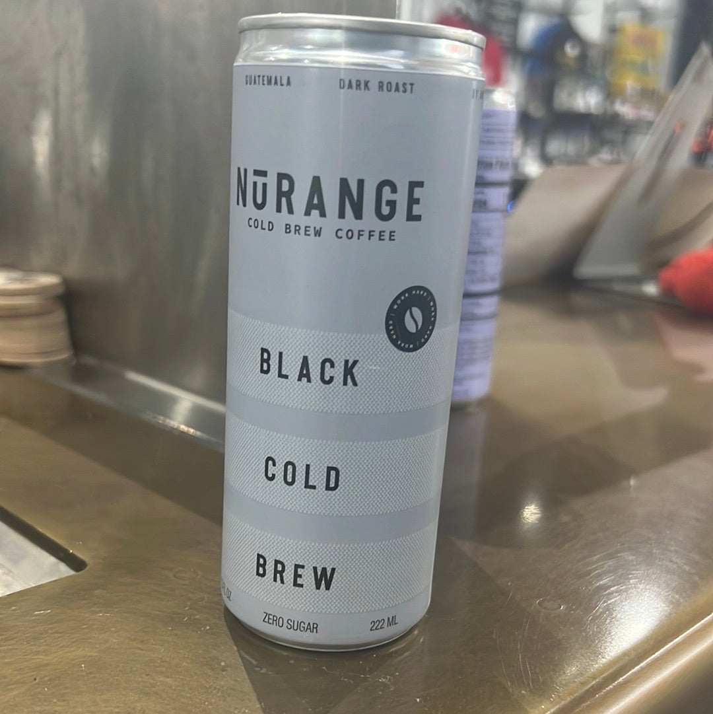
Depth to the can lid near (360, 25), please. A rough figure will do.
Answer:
10 in
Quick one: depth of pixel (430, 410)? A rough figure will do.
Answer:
11 in
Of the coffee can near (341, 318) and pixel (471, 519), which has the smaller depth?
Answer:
The coffee can near (341, 318)
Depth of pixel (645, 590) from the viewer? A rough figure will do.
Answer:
13 in
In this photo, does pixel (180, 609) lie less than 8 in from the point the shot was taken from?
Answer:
No
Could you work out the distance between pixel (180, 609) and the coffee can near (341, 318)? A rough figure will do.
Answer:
3 in
